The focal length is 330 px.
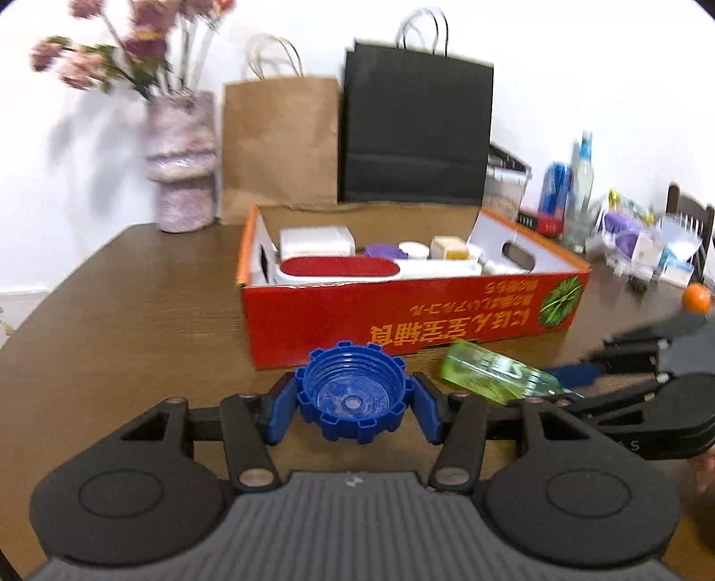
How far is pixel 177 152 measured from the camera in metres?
0.440

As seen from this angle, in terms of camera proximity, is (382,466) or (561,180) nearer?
(382,466)

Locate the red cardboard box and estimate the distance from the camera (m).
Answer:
(402,313), 0.242 m

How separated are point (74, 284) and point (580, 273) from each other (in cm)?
60.9

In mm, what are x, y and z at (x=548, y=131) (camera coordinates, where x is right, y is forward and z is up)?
(461, 628, 399)

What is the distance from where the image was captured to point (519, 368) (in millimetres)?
211

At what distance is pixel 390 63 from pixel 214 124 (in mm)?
317

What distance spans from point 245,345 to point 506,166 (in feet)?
1.836

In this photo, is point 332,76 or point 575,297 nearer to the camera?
point 575,297

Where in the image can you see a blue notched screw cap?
[353,393]

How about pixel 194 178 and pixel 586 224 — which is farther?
pixel 586 224

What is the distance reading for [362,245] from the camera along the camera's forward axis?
0.456 m

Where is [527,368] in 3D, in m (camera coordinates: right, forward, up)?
(0.121, 0.209, -0.050)

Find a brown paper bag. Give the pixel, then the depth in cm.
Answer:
(279, 143), 51.8 cm

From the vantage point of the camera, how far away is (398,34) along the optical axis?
0.494 m

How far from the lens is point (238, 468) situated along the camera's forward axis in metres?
0.062

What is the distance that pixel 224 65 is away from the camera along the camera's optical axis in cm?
47.9

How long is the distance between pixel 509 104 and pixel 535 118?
81 millimetres

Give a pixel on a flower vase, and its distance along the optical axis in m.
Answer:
(183,166), 0.456 m

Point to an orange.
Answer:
(696,297)

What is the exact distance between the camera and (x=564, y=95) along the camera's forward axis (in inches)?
22.89

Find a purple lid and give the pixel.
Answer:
(382, 251)

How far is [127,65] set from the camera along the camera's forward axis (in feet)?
1.108
